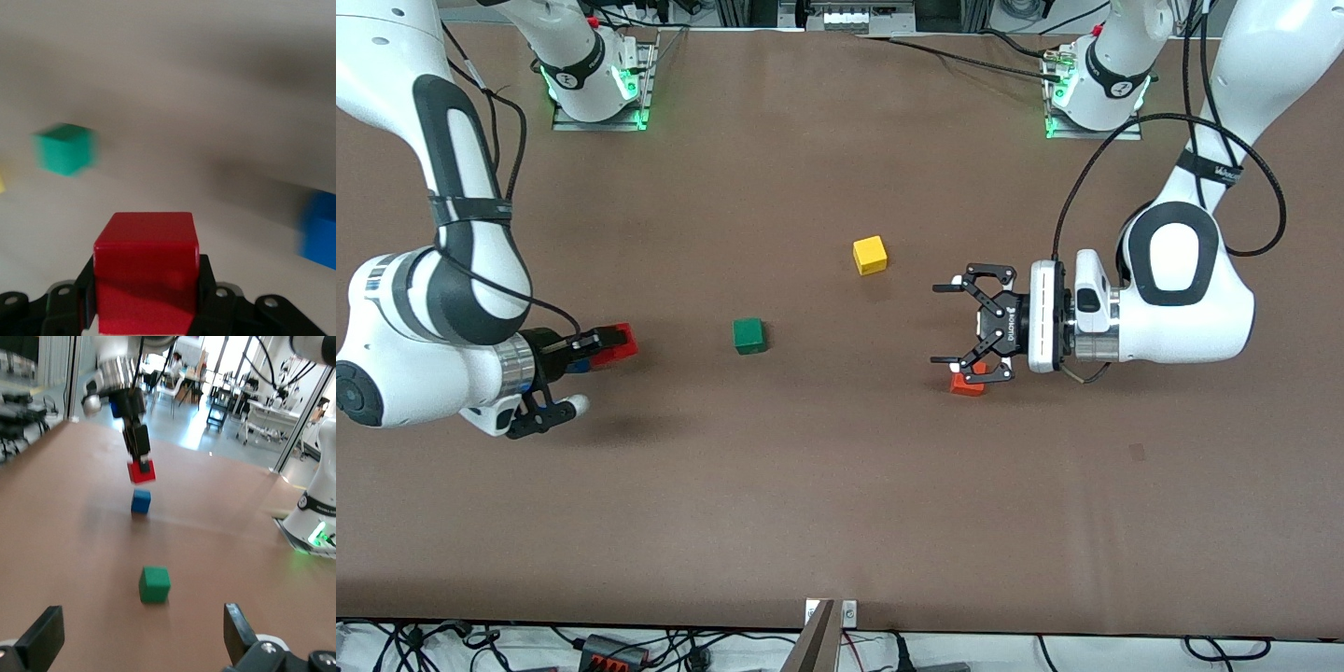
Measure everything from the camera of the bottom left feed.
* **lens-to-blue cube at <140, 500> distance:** 80.1 cm
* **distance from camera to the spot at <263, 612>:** 60.2 cm
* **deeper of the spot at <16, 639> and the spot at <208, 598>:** The spot at <208, 598>
